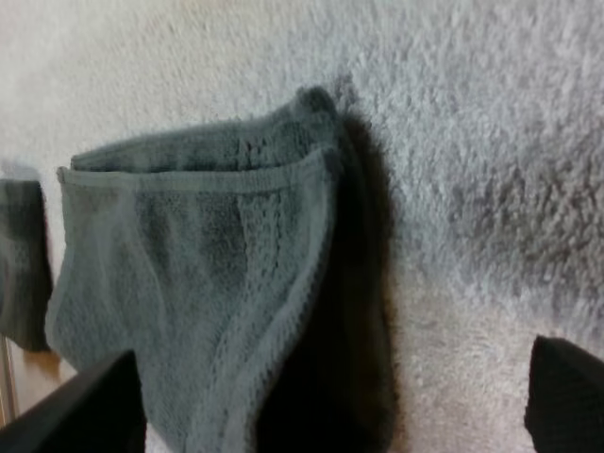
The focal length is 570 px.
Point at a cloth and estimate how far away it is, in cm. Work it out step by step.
Pixel: (25, 285)
Opposite edges: (25, 181), (25, 348)
Apparent span = 348 - 181 = 167 px
Physical span: about 13.4 cm
Depth = focal length * physical span / apparent span = 570 * 13.4 / 167 = 45.7 cm
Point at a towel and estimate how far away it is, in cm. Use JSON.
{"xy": [202, 244], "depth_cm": 24.9}
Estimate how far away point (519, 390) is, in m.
0.156
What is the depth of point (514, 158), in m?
0.149
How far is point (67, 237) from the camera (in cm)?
39.0
